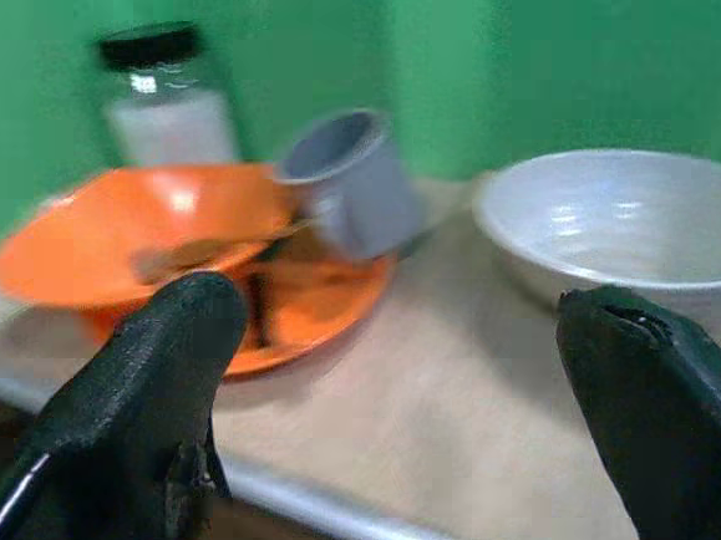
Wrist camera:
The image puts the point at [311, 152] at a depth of 34.2 cm.
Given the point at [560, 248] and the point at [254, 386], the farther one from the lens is the point at [560, 248].
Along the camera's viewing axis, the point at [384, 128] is 31.3 cm out.
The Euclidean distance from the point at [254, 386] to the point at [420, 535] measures 11.7 cm.
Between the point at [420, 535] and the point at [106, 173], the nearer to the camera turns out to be the point at [420, 535].
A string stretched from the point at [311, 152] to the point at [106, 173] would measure 16.3 cm.
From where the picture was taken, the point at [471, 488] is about 21.9 cm away.
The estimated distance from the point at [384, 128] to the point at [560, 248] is 13.6 cm.
